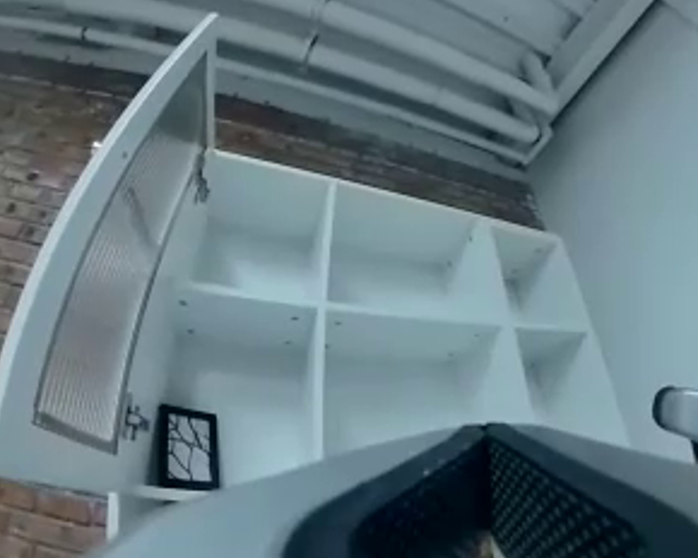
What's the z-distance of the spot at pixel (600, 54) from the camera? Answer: about 43.6 in
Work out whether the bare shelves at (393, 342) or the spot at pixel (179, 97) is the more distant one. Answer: the bare shelves at (393, 342)
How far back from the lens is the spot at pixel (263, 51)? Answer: about 45.1 in
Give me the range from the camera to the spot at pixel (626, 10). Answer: about 36.2 in
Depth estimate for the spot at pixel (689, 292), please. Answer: about 30.0 in
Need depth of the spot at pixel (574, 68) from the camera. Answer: about 47.1 in
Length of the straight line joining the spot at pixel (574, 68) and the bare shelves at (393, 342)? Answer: about 54.9 in
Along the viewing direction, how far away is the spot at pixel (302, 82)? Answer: about 49.5 in
